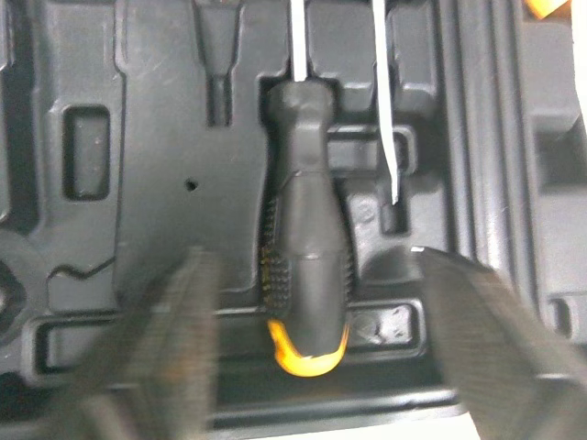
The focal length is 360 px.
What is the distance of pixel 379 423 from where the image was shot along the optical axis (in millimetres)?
99

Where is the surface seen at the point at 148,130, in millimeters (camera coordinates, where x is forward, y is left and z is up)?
(104, 42, 26)

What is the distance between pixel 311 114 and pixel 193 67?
0.038m

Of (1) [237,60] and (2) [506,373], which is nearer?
(2) [506,373]

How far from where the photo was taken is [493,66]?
0.363 ft

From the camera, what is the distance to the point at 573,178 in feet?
0.389

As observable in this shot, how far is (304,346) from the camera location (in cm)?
10.0

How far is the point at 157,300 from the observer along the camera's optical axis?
0.068m

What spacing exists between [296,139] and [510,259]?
0.073m

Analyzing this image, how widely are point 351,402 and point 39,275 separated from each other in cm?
9.9

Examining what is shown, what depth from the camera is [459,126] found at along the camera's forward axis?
0.110 meters

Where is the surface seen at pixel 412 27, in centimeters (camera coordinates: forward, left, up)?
(11.3, -3.8, 6.2)

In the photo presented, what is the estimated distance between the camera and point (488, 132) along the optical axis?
10.9 cm

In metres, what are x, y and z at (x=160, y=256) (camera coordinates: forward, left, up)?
(0.102, 0.038, -0.010)

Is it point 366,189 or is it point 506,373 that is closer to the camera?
point 506,373

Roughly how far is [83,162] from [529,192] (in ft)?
0.460

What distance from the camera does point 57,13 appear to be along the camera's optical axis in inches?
4.41

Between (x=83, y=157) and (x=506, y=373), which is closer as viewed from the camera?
(x=506, y=373)

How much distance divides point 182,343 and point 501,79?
4.61 inches

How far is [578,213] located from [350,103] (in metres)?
0.081

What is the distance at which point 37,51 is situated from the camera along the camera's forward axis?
0.360 ft
